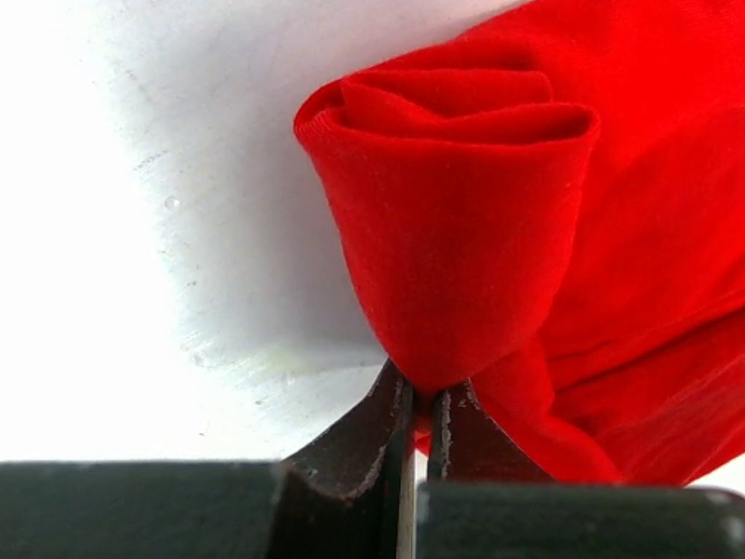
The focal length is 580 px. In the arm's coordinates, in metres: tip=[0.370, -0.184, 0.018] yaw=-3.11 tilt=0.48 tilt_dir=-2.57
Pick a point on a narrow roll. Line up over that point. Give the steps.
Narrow roll: at (450, 221)
Spot straight below the gripper: (421, 346)
Offset right in the picture ≈ -0.001 m
Offset up in the picture ≈ 0.050 m
Picture right, in the arm's axes = (cos(yaw), sin(yaw)) = (cos(-3.11), sin(-3.11)) = (-1.000, -0.032)
Picture up, in the arm's axes = (-sin(yaw), cos(yaw)) = (0.032, -1.000)
Move = offset right × picture right + offset up × picture up = -0.001 × (-1.000, -0.032) + 0.050 × (0.032, -1.000) = (0.003, -0.050) m
New position = tip + move = (0.370, -0.184) + (0.003, -0.050) = (0.373, -0.234) m
Distance to move = √(0.003² + (-0.050)²) = 0.050 m
Lined up to begin with (within 0.02 m)? 0.050 ≥ 0.02, so no
